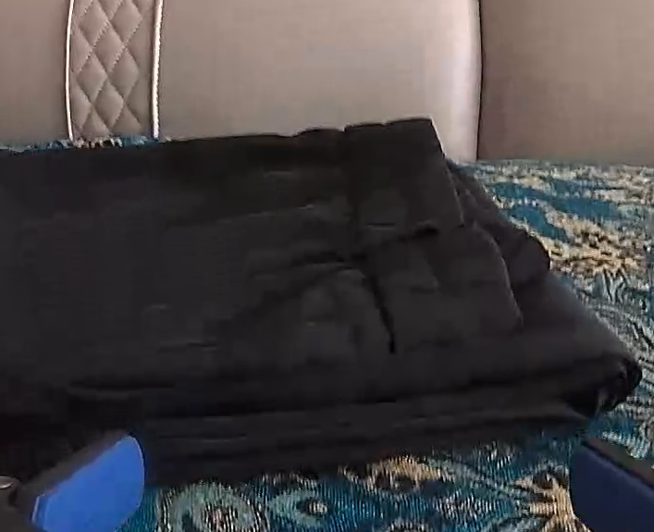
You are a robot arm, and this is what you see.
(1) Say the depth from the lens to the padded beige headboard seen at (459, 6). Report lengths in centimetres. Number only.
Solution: 58.3
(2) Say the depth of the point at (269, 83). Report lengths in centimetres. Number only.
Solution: 56.9
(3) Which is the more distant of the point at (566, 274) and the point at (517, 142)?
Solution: point at (517, 142)
